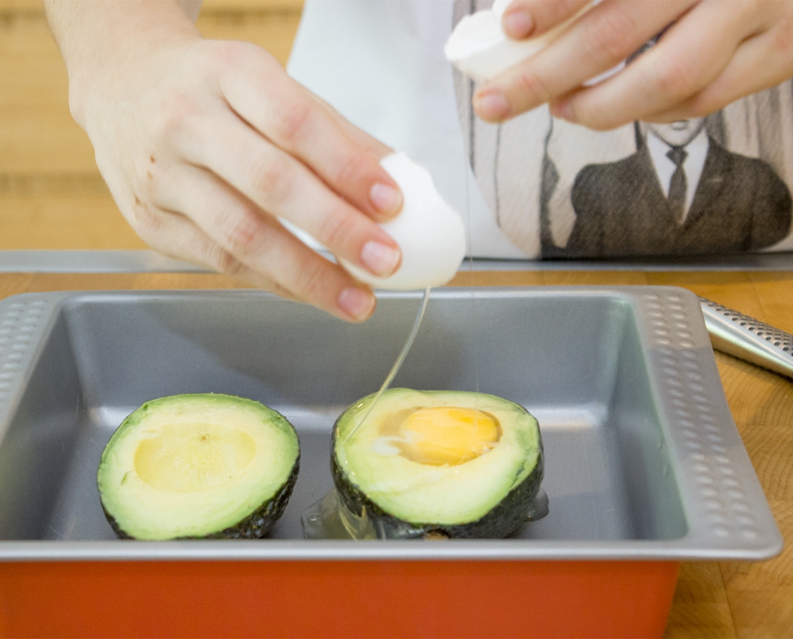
Prompt: In this image, is the white eggshell at [418, 231] narrower than 0.07 metres? Answer yes or no.
Response: Yes.

Prompt: Estimate the camera's range to the avocado half at [439, 463]. (Unit: m) No need to be exact. Just the number.
Response: 0.53

Prompt: How far is the white eggshell at [418, 231] from me, looking through this camera in m? No need to be exact. Just the number.
Response: 0.46

